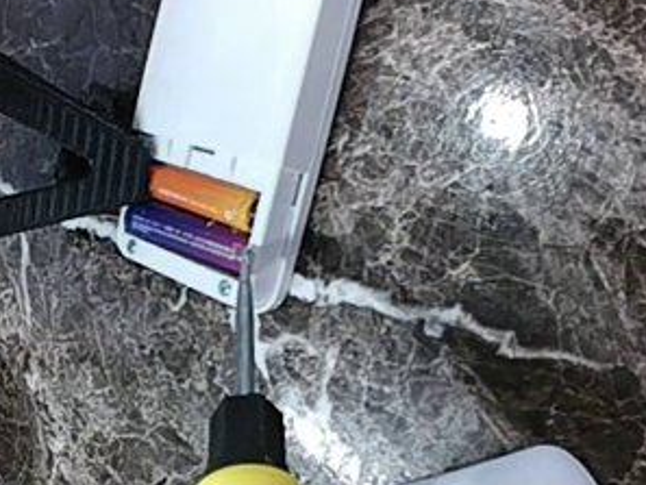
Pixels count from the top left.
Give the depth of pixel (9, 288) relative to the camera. approximately 25.1 centimetres
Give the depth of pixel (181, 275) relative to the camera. approximately 18.4 centimetres
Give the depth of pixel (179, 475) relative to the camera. approximately 19.4 centimetres
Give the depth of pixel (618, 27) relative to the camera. approximately 13.8 centimetres
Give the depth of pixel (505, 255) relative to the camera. approximately 14.9 centimetres
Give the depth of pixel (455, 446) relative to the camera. approximately 15.0 centimetres
